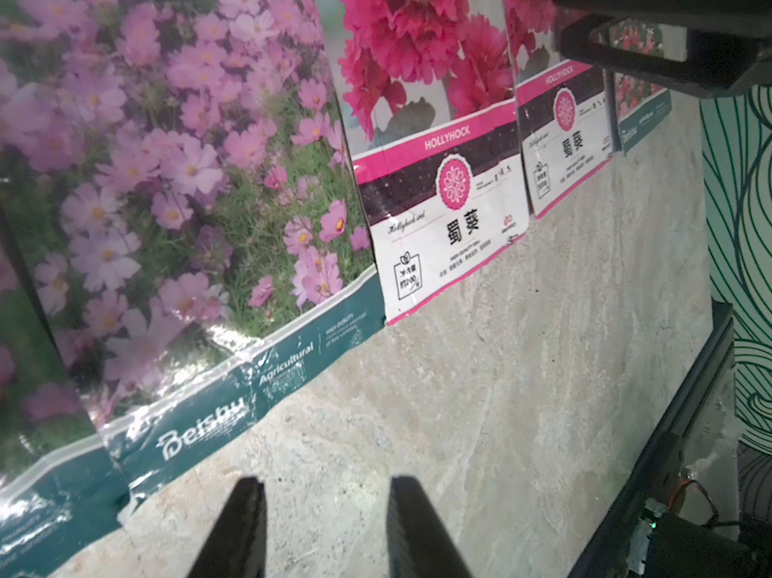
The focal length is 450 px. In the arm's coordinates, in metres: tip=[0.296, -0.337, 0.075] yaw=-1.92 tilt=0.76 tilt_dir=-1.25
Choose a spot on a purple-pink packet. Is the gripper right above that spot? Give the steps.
Purple-pink packet: at (135, 140)
Going straight down, the gripper lands at: (213, 404)
Gap right in the picture: about -0.023 m
Gap up in the picture: about 0.075 m
Picture right, in the arm's axes = (cos(yaw), sin(yaw)) = (cos(-1.92), sin(-1.92)) = (-0.342, -0.940)
Picture up, in the arm's axes = (-sin(yaw), cos(yaw)) = (0.940, -0.342)
Move = gap right * picture right + gap up * picture up = -0.023 * (-0.342, -0.940) + 0.075 * (0.940, -0.342) = (0.078, -0.004) m
Target = tip + move = (0.296, -0.337) + (0.078, -0.004) = (0.374, -0.341) m
Length of the move = sqrt(0.078^2 + (-0.004)^2) = 0.078 m
Lined up (within 0.02 m)? 0.078 >= 0.02, so no
